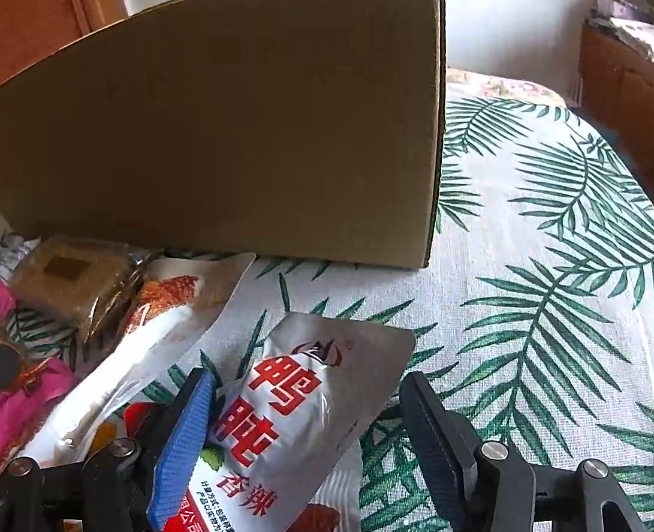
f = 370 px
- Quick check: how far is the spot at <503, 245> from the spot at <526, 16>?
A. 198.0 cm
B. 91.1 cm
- A
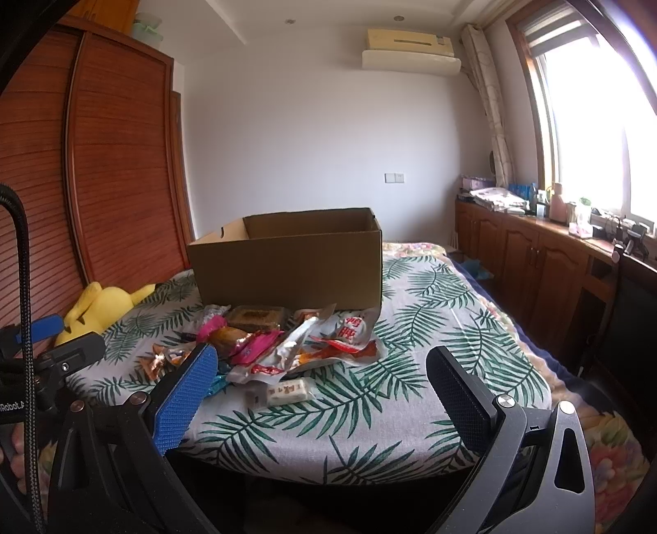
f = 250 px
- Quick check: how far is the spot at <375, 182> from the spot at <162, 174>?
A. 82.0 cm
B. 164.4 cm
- B
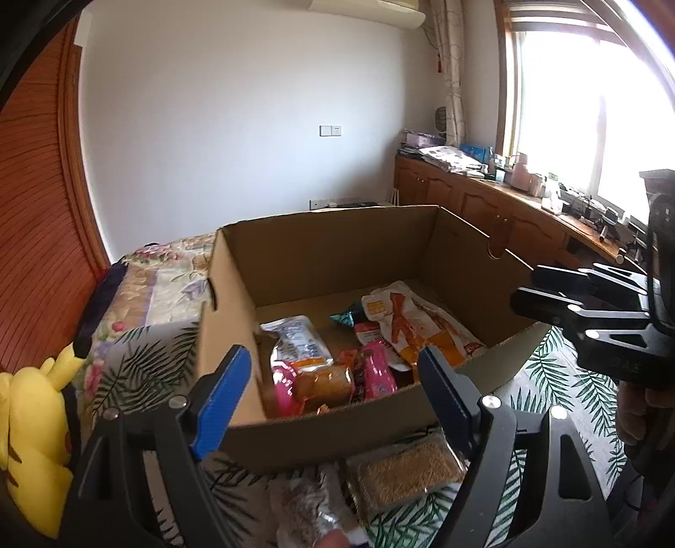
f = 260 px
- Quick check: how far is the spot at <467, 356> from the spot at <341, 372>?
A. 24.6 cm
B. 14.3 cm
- B
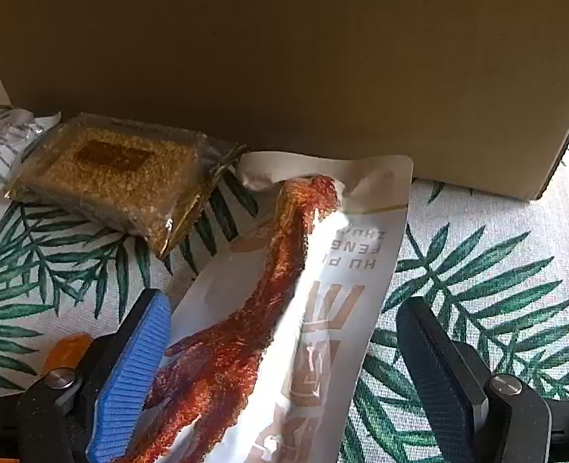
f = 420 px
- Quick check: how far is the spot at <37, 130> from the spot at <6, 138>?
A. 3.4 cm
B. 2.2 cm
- B
